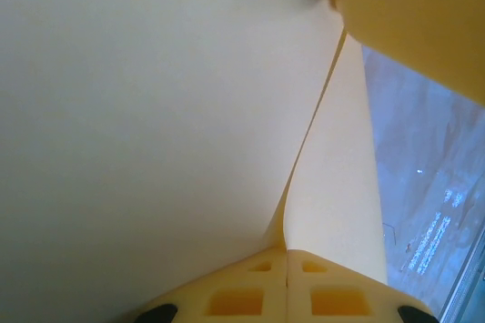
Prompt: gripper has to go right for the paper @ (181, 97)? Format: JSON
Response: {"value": false}

